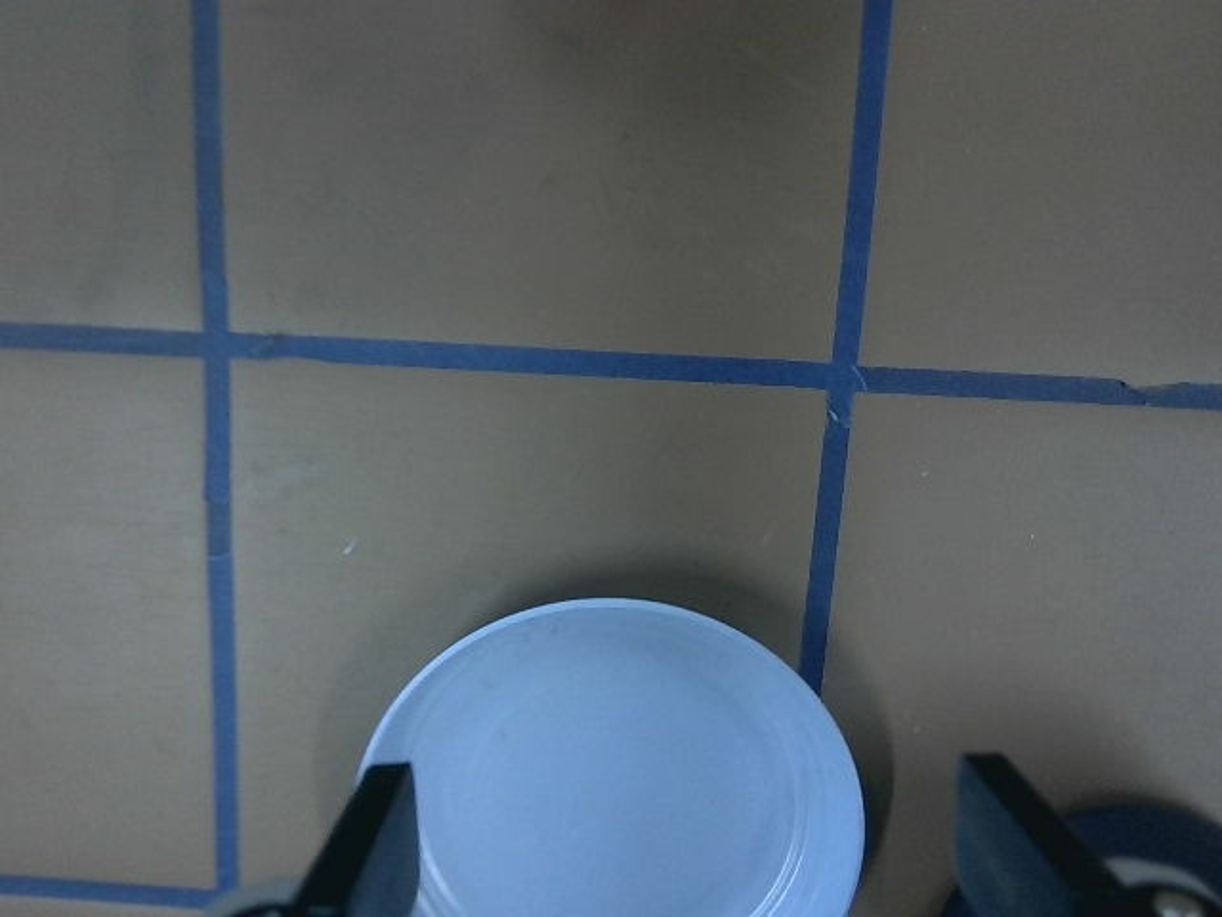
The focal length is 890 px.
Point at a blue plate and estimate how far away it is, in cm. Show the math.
Location: (611, 767)
Opposite edges: (365, 758), (850, 758)
Span in the image = 850 - 365 = 485 px
Physical span: about 18.7 cm
Distance from the camera = focal length * physical span / span in the image = 890 * 18.7 / 485 = 34.3 cm
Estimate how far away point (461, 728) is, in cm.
36.0
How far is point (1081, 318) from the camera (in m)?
0.33
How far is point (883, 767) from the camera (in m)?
0.36
